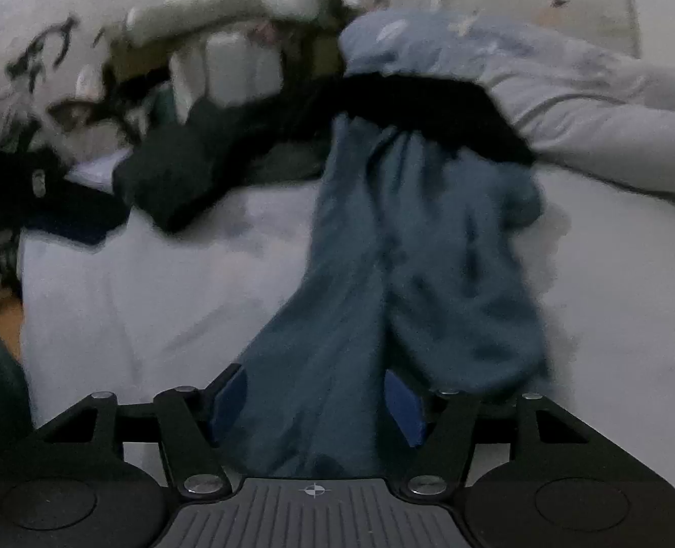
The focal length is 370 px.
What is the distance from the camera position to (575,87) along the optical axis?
1.615 feet

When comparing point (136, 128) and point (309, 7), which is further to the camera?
point (136, 128)

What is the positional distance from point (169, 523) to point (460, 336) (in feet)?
0.60

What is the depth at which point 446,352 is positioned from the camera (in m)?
0.19

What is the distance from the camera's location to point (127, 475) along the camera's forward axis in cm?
5.1

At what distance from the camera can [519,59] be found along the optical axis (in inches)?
23.41

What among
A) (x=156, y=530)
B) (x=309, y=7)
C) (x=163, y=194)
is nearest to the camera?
(x=156, y=530)

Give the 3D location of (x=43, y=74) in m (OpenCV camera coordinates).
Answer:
(-1.388, -0.975, 1.230)

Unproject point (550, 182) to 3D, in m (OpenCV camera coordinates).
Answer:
(0.285, -0.122, 0.445)

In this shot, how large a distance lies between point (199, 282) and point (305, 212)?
13.0 centimetres

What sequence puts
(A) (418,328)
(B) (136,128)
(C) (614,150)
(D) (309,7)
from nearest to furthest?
1. (A) (418,328)
2. (C) (614,150)
3. (D) (309,7)
4. (B) (136,128)

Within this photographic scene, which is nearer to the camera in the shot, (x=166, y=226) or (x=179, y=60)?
(x=166, y=226)

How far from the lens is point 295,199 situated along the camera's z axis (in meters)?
0.39

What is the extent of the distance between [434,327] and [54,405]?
23.3 centimetres

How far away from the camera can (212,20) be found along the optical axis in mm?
1012

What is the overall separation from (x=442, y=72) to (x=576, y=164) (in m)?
0.30

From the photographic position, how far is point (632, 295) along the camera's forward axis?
0.24 m

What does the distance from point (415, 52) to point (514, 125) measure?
27.6 centimetres

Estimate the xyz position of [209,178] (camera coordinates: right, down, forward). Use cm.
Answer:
(-12.9, -9.7, 36.3)

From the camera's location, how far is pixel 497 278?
0.24 meters

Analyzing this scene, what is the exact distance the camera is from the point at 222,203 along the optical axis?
376mm

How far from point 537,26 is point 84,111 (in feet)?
4.83

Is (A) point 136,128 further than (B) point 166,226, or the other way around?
(A) point 136,128
